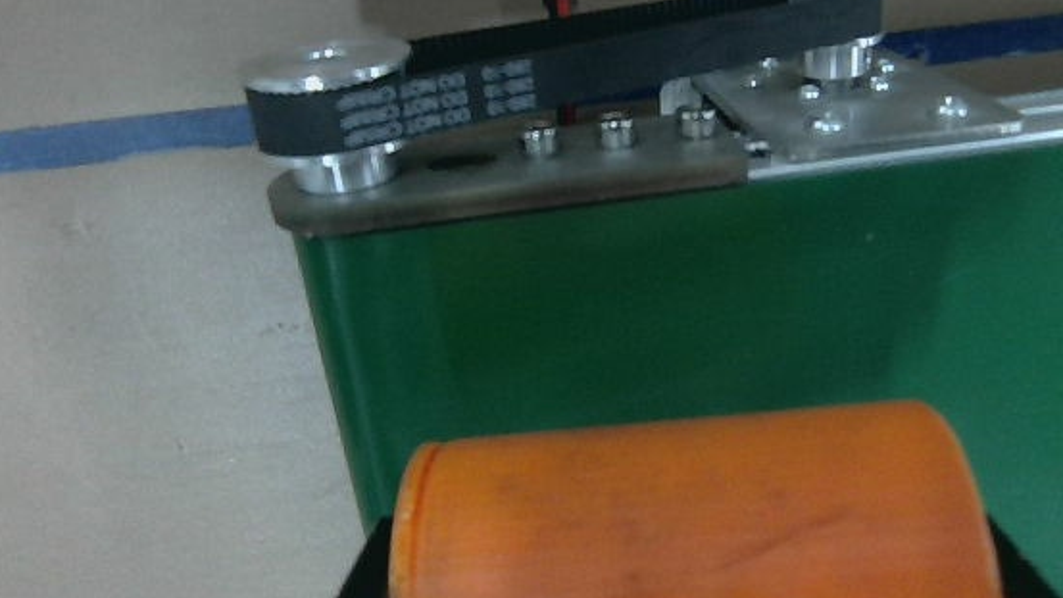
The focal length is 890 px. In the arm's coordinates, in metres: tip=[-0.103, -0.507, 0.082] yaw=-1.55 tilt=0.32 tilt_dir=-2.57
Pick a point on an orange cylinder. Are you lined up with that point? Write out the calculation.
Orange cylinder: pixel (779, 543)
Going straight down, the gripper lands at: (596, 305)
Gap right in the picture ≈ 0.007 m
Gap up in the picture ≈ 0.027 m, ignoring height (the point only appears below the landing spot because of the viewpoint)
Picture right, in the arm's axes = (cos(yaw), sin(yaw)) = (cos(-1.55), sin(-1.55)) = (0.021, -1.000)
Picture up, in the arm's axes = (-sin(yaw), cos(yaw)) = (1.000, 0.021)
Move = gap right * picture right + gap up * picture up = 0.007 * (0.021, -1.000) + 0.027 * (1.000, 0.021) = (0.027, -0.006) m
Goal = tip + move = (-0.103, -0.507) + (0.027, -0.006) = (-0.076, -0.513) m
Distance to move = sqrt(0.027^2 + (-0.006)^2) = 0.028 m
Lined up (within 0.02 m)? 0.028 >= 0.02, so no
